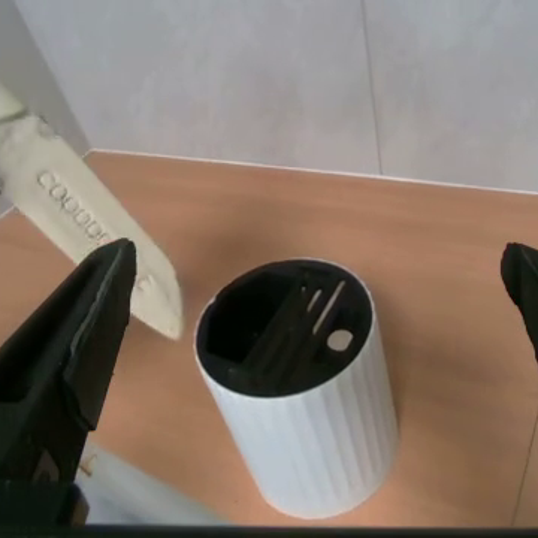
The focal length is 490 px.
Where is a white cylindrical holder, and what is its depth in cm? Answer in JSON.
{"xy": [299, 387], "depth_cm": 35.0}
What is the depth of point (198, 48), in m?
0.896
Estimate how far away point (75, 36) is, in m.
1.035
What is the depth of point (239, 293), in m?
0.427
